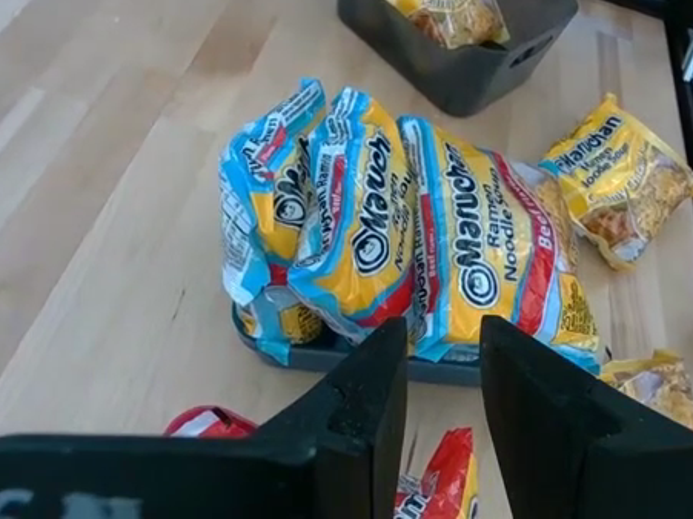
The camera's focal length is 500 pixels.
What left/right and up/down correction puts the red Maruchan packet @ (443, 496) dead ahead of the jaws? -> Right 0.006 metres, then down 0.078 metres.
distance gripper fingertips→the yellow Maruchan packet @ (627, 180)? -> Roughly 0.355 metres.
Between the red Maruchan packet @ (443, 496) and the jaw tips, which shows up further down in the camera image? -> The red Maruchan packet @ (443, 496).
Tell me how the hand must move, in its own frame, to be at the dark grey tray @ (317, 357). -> Left 0.053 metres, then down 0.092 metres, then forward 0.137 metres.
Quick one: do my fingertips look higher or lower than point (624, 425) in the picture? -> Higher.
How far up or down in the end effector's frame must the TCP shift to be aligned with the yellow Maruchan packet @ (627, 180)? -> Down 0.031 metres.
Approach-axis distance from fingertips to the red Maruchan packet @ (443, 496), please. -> Roughly 0.029 metres.
